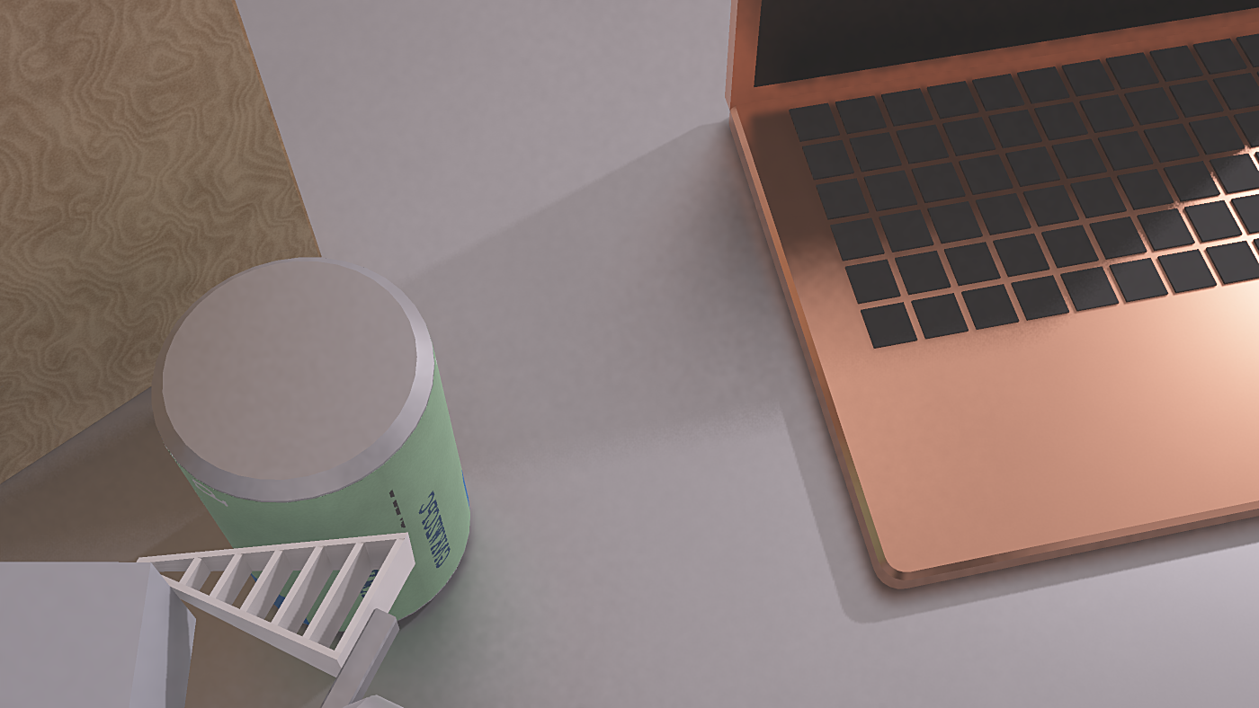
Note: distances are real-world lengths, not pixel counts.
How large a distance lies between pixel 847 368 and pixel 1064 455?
0.078 metres

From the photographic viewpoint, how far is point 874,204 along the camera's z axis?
1.620ft

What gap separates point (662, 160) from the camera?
51.9 centimetres

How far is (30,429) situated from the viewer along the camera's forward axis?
0.437 meters

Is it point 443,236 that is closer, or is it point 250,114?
point 250,114

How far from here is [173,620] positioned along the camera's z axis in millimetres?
308

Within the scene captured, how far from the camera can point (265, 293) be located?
356mm

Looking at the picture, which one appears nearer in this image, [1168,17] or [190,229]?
[190,229]

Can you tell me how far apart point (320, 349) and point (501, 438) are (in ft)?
0.394

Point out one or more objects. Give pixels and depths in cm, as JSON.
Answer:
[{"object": "can", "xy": [316, 419], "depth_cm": 33.7}]

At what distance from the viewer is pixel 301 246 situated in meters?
0.470

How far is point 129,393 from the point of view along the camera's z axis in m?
0.460

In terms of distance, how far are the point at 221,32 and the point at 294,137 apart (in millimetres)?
148

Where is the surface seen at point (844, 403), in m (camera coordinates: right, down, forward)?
(0.074, 0.017, 0.452)

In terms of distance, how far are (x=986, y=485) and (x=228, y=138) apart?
0.880 feet

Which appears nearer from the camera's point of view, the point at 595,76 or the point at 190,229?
the point at 190,229

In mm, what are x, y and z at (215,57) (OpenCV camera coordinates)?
(-120, -86, 381)

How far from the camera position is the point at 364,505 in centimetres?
34.5
